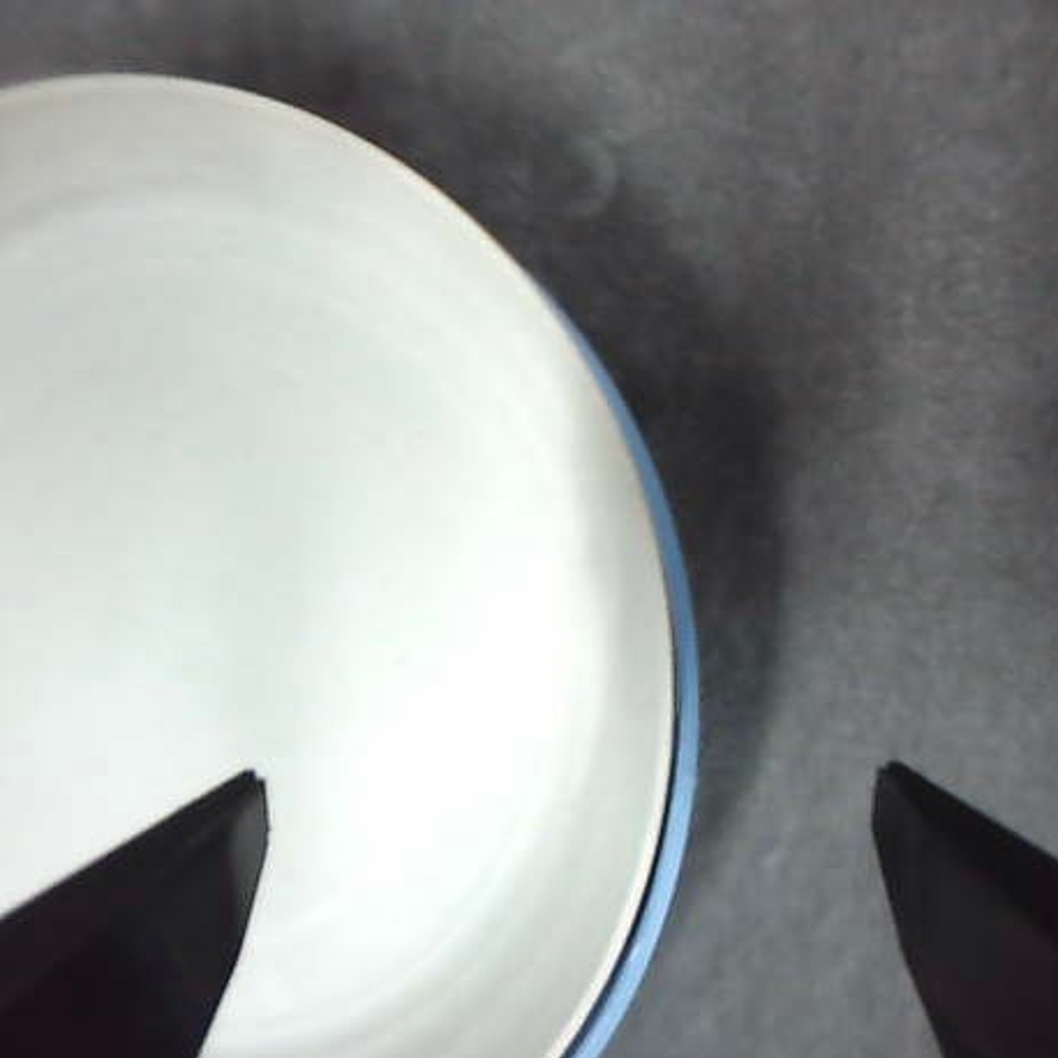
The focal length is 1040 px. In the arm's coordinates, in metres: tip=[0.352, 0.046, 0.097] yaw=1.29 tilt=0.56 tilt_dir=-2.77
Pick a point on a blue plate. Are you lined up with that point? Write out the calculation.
Blue plate: at (675, 571)
Spot straight below the gripper: (678, 754)
Offset right in the picture ≈ 0.000 m
Offset up in the picture ≈ 0.029 m
Picture right, in the arm's axes = (cos(yaw), sin(yaw)) = (cos(1.29), sin(1.29)) = (0.277, 0.961)
Picture up, in the arm's axes = (-sin(yaw), cos(yaw)) = (-0.961, 0.277)
Move = offset right · picture right + offset up · picture up = 0.000 · (0.277, 0.961) + 0.029 · (-0.961, 0.277) = (-0.028, 0.008) m
New position = tip + move = (0.352, 0.046) + (-0.028, 0.008) = (0.324, 0.054) m
Distance to move = √((-0.028)² + 0.008²) = 0.029 m
Lined up (within 0.02 m)? 0.029 ≥ 0.02, so no
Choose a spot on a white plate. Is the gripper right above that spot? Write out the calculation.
White plate: at (206, 576)
Spot straight below the gripper: (678, 754)
Offset right in the picture ≈ -0.105 m
Offset up in the picture ≈ 0.029 m
Picture right, in the arm's axes = (cos(yaw), sin(yaw)) = (cos(1.29), sin(1.29)) = (0.277, 0.961)
Picture up, in the arm's axes = (-sin(yaw), cos(yaw)) = (-0.961, 0.277)
Move = offset right · picture right + offset up · picture up = -0.105 · (0.277, 0.961) + 0.029 · (-0.961, 0.277) = (-0.057, -0.093) m
New position = tip + move = (0.352, 0.046) + (-0.057, -0.093) = (0.295, -0.047) m
Distance to move = √((-0.057)² + (-0.093)²) = 0.109 m
Lined up (within 0.02 m)? 0.109 ≥ 0.02, so no
